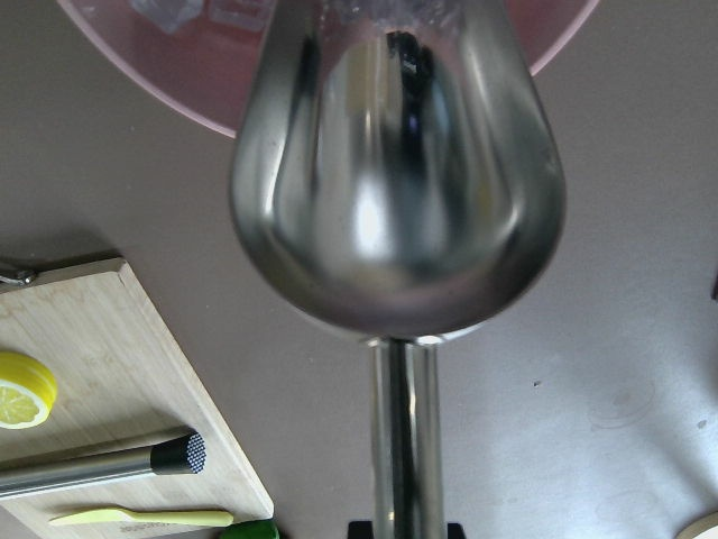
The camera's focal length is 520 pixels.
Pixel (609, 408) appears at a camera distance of 46.9 cm.
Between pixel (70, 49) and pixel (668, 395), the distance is 52.0 cm.
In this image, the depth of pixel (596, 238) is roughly 35.5 cm.
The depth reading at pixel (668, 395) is 46.3 cm.
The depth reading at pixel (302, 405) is 44.4 cm.
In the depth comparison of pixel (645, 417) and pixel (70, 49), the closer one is pixel (70, 49).
